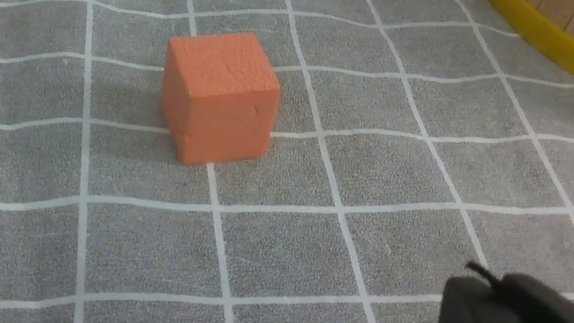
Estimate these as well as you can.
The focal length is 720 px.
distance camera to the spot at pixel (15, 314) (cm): 21
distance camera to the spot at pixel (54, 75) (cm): 28
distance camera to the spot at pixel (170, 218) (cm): 25
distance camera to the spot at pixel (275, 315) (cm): 23
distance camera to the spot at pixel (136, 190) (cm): 26
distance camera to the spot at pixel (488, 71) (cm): 35
